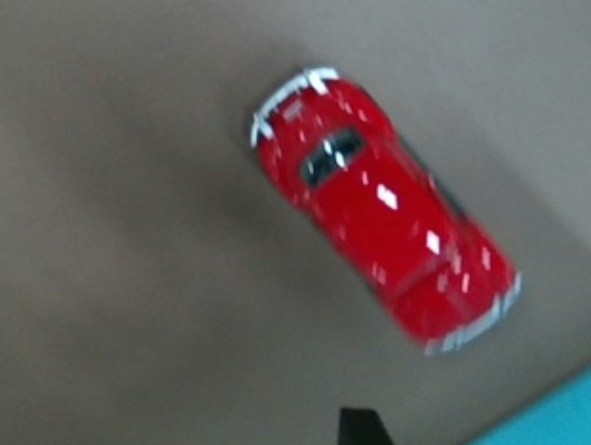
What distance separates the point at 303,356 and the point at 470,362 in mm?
64

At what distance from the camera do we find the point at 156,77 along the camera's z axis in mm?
258

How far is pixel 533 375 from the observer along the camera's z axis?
0.998ft

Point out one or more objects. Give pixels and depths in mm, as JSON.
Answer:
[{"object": "toy", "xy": [381, 208], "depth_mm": 243}]

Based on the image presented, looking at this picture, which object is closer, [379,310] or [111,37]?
[111,37]

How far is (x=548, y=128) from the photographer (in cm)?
27.4

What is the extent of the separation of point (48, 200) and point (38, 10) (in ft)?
0.233

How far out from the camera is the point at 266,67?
0.260 meters

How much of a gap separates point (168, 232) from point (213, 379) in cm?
6.3

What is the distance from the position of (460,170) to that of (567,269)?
0.056 m

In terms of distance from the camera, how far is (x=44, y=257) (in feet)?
0.907

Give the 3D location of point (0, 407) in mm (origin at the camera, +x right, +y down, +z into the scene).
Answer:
(-122, 77, 296)

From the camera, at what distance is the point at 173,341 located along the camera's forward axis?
0.291m

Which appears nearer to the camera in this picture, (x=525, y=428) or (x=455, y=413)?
(x=525, y=428)

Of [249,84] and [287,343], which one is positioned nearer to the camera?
[249,84]

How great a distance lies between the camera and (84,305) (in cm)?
28.4

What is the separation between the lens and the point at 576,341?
0.301 meters

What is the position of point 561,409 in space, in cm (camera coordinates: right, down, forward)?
(9.3, 6.6, 28.5)
